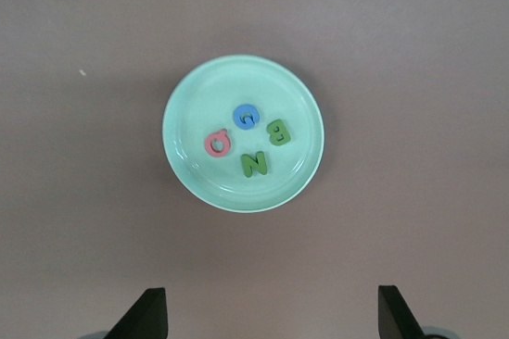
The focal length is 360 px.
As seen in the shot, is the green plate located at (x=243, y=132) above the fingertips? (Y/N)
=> Y
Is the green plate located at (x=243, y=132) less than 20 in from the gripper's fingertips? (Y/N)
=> Y
